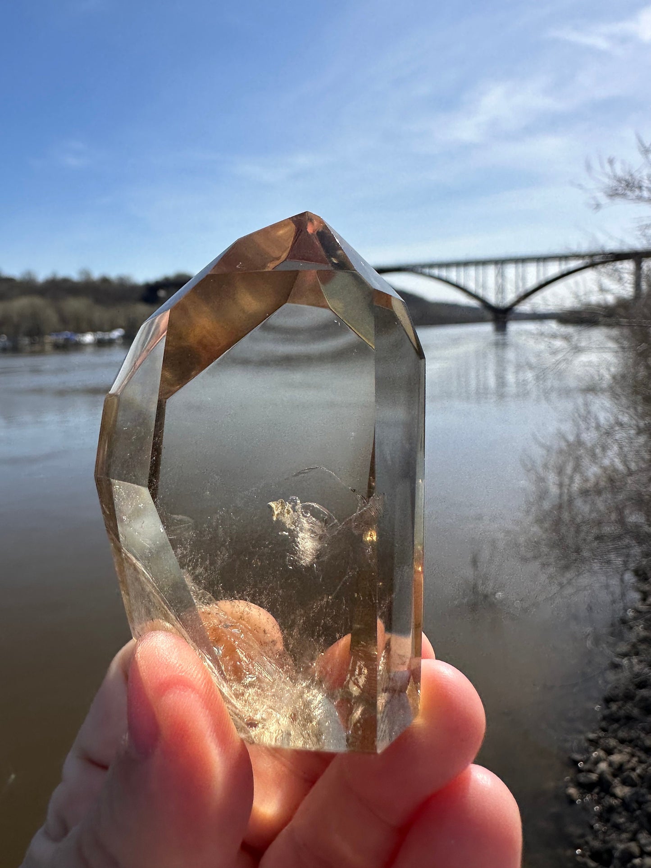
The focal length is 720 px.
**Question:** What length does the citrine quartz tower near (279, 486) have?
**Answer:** ~7.8 centimeters

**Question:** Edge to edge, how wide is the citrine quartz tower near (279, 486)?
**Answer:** ~4.8 centimeters

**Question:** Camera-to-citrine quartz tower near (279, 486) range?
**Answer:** ~10.9 centimeters

